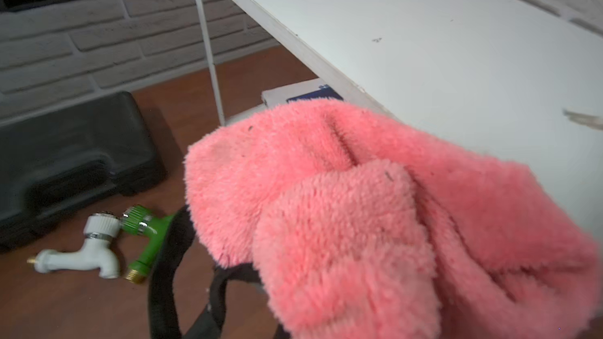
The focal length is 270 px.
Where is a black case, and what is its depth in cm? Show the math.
Pixel: (43, 165)
Edge pixels: (42, 115), (66, 216)
Size in the image = √((66 - 42)² + (216 - 115)²) = 104 px
True size ≈ 16.4 cm
Distance = focal length × true size / size in the image = 270 × 16.4 / 104 = 42.6 cm
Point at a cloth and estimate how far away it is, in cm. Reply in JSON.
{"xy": [407, 241], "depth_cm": 6.3}
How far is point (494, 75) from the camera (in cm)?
15.3
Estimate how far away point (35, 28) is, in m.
0.507
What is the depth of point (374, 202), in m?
0.065
